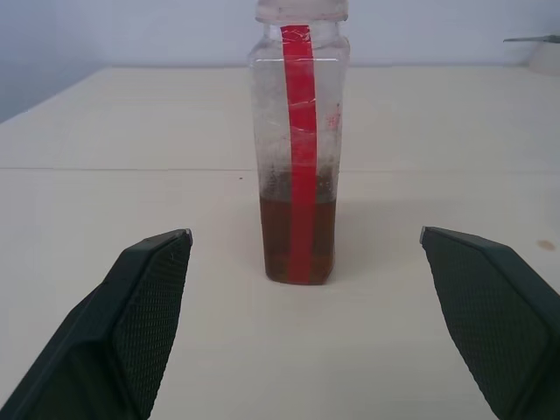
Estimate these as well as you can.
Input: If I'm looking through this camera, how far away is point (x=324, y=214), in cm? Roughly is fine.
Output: 19
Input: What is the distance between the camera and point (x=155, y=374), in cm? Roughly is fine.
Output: 7
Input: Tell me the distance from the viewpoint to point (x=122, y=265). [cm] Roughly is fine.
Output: 7
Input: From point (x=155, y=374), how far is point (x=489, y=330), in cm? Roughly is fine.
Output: 7
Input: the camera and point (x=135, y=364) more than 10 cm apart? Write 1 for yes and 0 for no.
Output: 0
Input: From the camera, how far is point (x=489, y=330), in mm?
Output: 71
